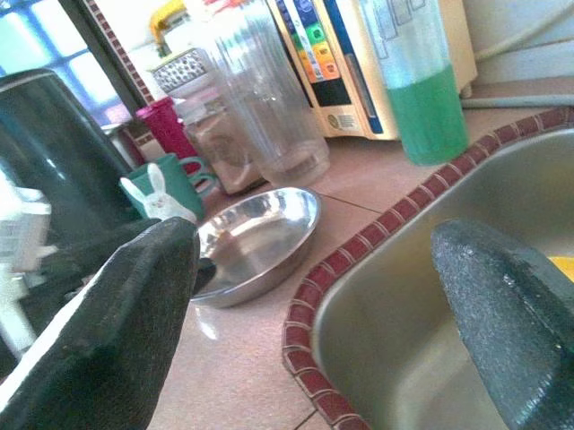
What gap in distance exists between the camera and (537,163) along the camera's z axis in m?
0.327

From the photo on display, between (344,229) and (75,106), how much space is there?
1.347 feet

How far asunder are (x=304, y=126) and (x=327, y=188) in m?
0.081

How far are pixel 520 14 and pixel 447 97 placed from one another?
164 millimetres

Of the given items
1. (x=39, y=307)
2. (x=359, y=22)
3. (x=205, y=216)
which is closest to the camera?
(x=39, y=307)

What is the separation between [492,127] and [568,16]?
123 millimetres

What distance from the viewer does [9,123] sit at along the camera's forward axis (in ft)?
1.428

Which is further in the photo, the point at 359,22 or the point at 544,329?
the point at 359,22

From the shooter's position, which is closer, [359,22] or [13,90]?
[359,22]

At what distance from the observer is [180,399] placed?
0.232m

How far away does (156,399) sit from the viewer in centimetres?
7.4

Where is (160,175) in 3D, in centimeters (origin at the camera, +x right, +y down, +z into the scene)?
(-15.8, -4.6, 44.7)

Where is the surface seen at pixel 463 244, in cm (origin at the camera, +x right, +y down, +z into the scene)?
(4.1, 0.7, 8.3)

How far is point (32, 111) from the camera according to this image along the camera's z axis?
450 mm

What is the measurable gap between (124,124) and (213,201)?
374mm

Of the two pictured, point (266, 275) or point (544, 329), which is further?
point (266, 275)

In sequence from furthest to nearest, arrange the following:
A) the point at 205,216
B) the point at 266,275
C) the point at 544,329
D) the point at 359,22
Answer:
the point at 205,216, the point at 359,22, the point at 266,275, the point at 544,329

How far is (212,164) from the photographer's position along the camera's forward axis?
0.480m

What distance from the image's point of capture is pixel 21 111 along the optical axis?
0.443 metres

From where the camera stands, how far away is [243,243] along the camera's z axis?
0.384 metres

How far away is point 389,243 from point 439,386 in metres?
0.137

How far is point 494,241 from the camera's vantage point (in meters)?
0.077

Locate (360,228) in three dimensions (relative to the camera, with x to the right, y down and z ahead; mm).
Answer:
(64, 15, 311)
